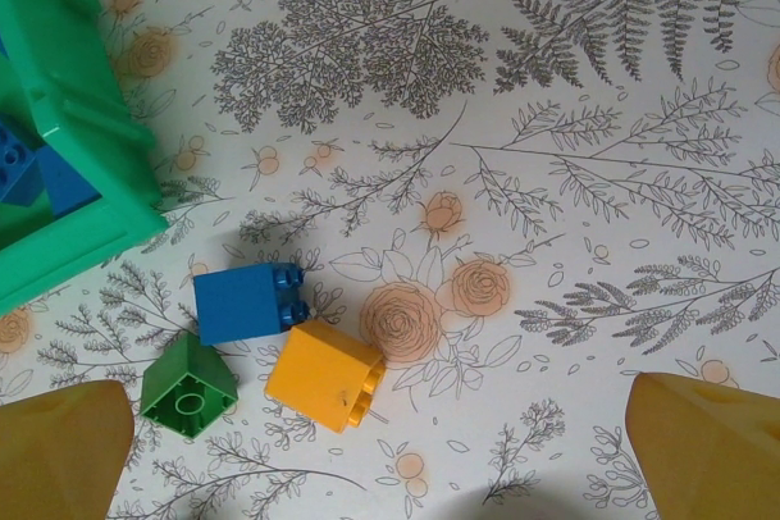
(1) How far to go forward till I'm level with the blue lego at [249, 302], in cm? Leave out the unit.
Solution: 11.4
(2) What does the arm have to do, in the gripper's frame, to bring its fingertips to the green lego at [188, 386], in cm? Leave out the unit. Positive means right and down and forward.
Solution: -8.7, 10.1, 10.8
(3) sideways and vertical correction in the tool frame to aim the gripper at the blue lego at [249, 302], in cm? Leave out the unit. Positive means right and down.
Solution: -5.5, 5.8
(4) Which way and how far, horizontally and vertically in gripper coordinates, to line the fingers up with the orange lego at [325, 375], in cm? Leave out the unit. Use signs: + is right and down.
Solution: -2.1, 8.0
